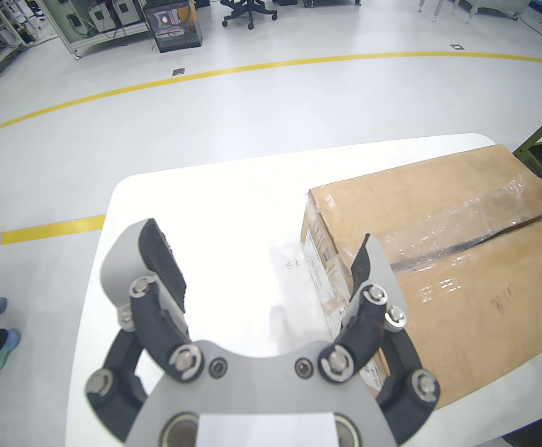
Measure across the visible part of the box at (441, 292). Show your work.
True size ≈ 25.5 cm
Endpoints: (410, 165), (467, 394)
Size in pixels = sqrt((467 - 410)^2 + (394 - 165)^2) = 236 px
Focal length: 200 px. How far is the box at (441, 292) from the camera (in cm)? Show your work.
Distance from the camera = focal length * true size / size in pixels = 200 * 25.5 / 236 = 21.6 cm
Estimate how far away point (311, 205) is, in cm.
25.9
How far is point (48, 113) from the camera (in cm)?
174.0
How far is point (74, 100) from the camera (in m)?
1.79
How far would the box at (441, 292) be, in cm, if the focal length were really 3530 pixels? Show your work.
Distance from the camera = focal length * true size / size in pixels = 3530 * 25.5 / 236 = 381.4 cm
